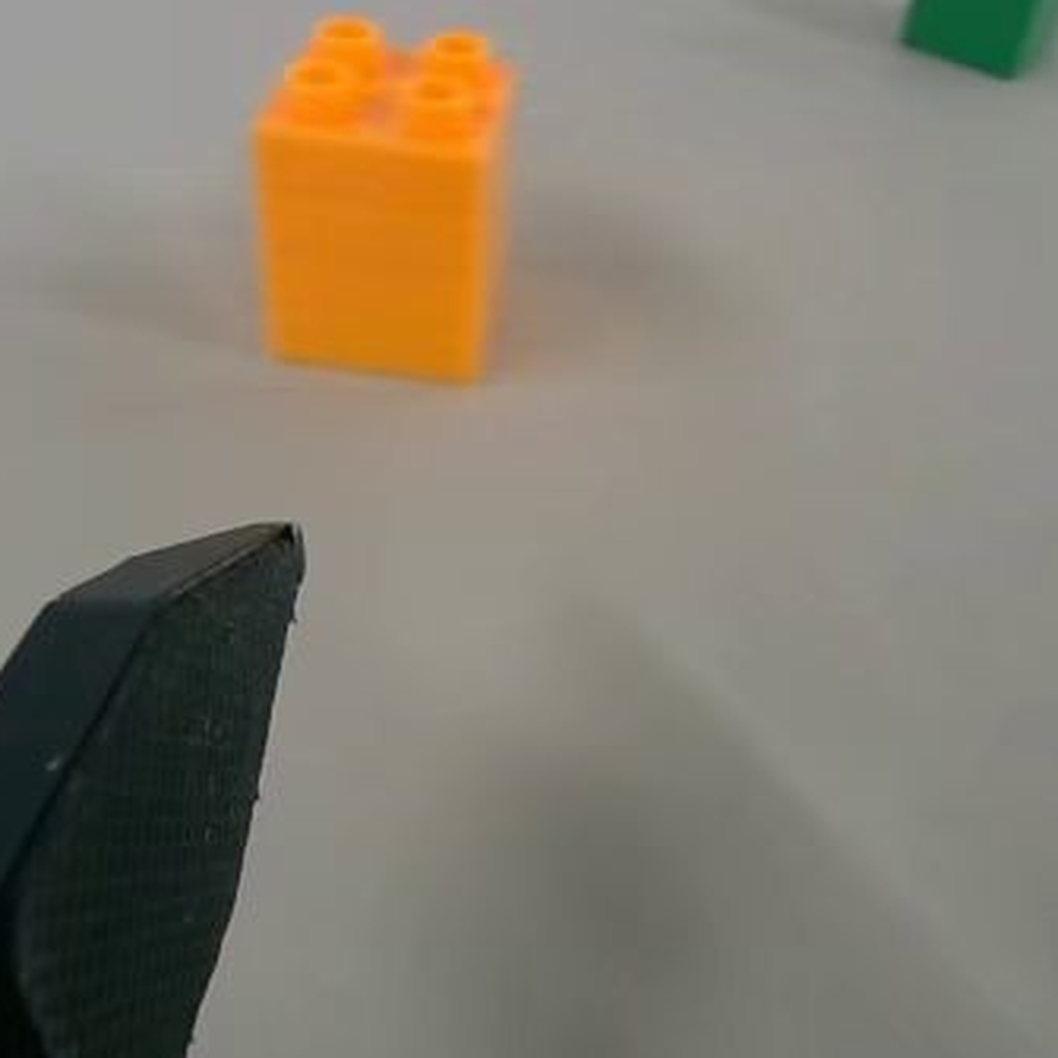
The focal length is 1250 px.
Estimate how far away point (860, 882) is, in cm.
13.1
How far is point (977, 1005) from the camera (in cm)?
11.8
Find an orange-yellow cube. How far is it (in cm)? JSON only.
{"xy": [374, 137], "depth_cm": 17.3}
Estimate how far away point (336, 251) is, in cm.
18.3
